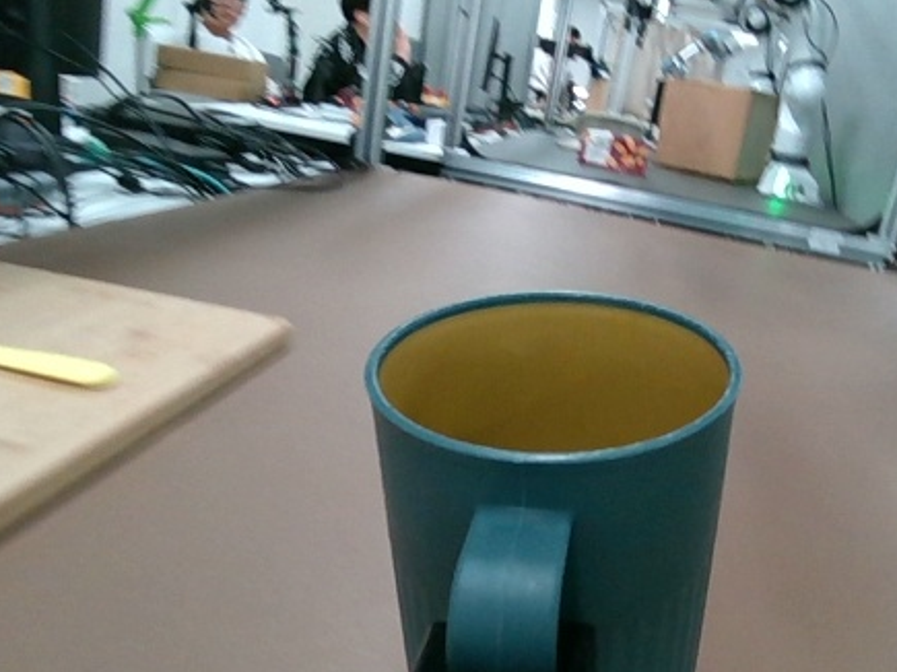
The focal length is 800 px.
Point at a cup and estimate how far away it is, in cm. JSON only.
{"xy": [555, 425], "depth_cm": 20.9}
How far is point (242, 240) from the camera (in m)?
0.802
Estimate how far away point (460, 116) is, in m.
2.017
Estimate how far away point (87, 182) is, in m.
0.916
